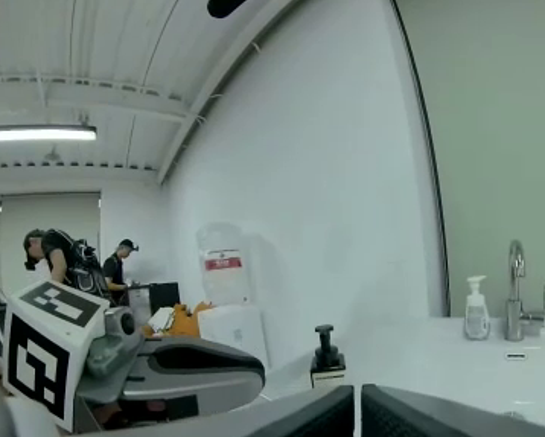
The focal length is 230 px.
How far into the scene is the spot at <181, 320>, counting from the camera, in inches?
~97.9 inches
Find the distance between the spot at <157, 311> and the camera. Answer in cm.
~312.4 centimetres
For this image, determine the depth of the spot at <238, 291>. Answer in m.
~1.348 metres
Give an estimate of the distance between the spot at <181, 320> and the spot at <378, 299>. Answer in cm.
~240.4 centimetres
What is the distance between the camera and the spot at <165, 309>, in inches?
~116.1 inches
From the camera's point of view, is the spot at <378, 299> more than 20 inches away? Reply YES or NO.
YES
